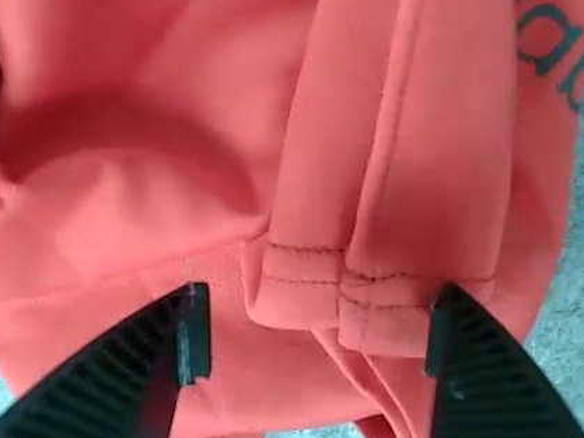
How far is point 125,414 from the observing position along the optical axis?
9.1 cm

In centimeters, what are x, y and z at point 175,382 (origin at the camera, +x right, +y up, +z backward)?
(-2.1, -2.9, -11.4)

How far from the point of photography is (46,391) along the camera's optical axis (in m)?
0.09

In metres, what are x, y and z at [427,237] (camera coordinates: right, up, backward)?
(0.027, -0.004, -0.133)

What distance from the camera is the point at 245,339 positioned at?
0.15 meters

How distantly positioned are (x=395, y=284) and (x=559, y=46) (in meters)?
0.07

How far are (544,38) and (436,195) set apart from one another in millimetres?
48

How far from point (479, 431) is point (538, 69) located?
89 mm

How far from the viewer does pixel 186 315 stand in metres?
0.12

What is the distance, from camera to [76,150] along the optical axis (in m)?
0.14

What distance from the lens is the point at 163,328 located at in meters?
0.11

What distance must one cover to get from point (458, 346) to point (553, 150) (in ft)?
0.20

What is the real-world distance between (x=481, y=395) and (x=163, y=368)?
0.05 metres

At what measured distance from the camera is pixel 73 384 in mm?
95

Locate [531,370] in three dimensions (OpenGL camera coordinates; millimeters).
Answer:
(35, -22, -99)

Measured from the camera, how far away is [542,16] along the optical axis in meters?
0.14

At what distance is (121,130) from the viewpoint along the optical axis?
140 mm
